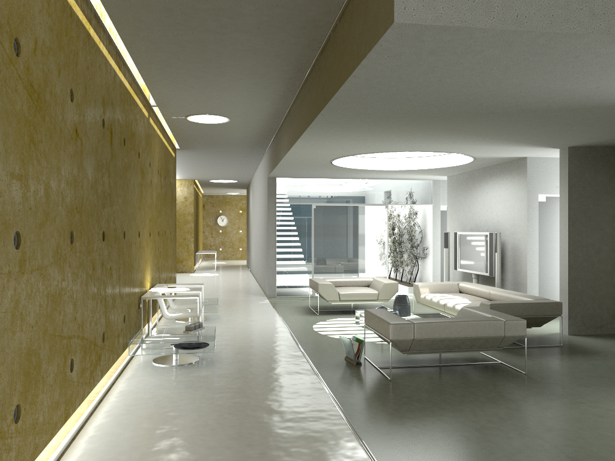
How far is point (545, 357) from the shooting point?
630 cm

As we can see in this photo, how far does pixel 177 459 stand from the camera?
3489 millimetres

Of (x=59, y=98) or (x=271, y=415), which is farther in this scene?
(x=271, y=415)

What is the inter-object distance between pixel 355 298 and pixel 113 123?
5.56 metres

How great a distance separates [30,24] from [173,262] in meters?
8.56

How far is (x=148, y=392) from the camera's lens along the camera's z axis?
4.94m

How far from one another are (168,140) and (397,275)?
7.78 metres

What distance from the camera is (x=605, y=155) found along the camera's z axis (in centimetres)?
772

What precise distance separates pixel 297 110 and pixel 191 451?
4.72 m

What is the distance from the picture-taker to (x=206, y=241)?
26613 mm

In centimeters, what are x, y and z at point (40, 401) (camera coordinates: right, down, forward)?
(-156, 100, 311)

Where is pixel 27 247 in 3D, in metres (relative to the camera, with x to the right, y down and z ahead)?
(-1.52, 0.09, 2.90)

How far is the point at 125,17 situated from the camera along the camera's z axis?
450cm

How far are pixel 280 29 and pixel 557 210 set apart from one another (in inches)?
246

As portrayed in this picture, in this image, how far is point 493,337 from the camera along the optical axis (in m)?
5.48

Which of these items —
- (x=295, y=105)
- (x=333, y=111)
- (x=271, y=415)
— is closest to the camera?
(x=271, y=415)

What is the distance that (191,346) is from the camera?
605 cm

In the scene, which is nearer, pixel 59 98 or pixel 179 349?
pixel 59 98

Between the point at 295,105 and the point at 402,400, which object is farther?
the point at 295,105

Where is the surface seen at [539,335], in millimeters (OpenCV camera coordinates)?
(3324, 1501, 7626)

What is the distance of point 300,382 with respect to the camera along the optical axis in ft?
17.2

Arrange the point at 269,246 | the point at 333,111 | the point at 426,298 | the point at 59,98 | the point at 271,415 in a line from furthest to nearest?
the point at 269,246
the point at 426,298
the point at 333,111
the point at 271,415
the point at 59,98

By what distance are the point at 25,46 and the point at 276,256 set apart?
30.6 ft
